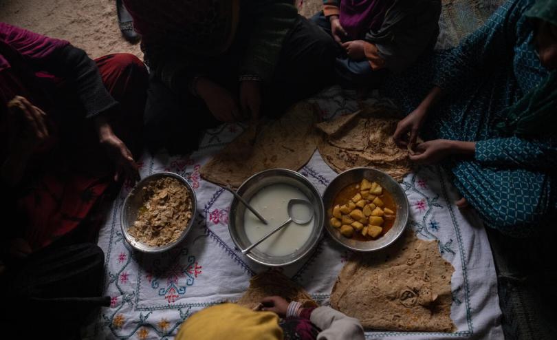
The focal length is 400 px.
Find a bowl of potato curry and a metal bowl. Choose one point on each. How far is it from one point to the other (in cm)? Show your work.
Bowl of potato curry: at (365, 209), depth ≈ 99.1 cm
Metal bowl: at (256, 188), depth ≈ 104.9 cm
Difference in the image plane ≈ 27.6 cm
Depth difference = 104.9 − 99.1 = 5.8 cm
Distance = √(difference in the image plane² + depth difference²) = √(27.6² + 5.8²) = 28.2 cm
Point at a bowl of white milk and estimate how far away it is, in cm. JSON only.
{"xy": [276, 214], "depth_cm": 101.6}
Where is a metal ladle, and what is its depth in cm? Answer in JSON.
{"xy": [288, 221], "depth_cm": 98.6}
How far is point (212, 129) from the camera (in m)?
1.179
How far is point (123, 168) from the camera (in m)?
1.103
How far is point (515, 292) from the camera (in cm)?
94.0
